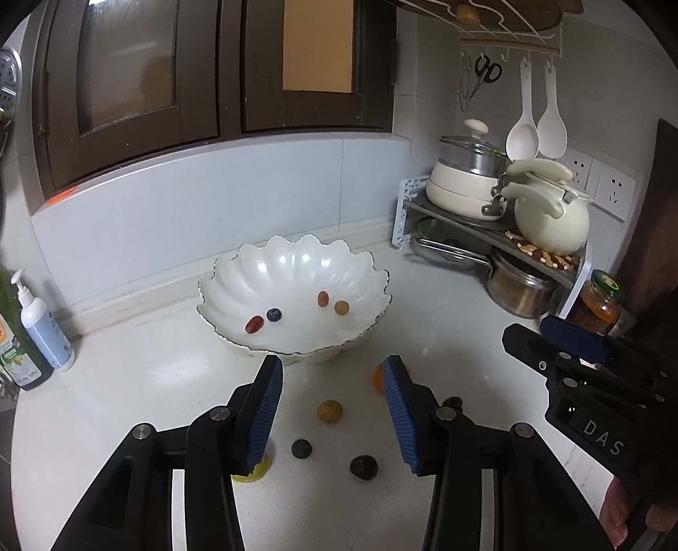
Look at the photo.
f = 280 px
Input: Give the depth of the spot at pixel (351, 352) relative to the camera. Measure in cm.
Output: About 37.2 cm
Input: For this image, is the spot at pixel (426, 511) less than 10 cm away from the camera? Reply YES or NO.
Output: NO
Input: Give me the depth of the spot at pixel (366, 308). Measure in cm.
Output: About 40.5 cm
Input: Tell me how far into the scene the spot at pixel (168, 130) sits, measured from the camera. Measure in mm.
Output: About 359 mm
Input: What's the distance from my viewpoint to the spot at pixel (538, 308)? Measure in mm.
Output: About 421 mm
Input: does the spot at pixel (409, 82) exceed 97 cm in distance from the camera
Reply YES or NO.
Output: NO
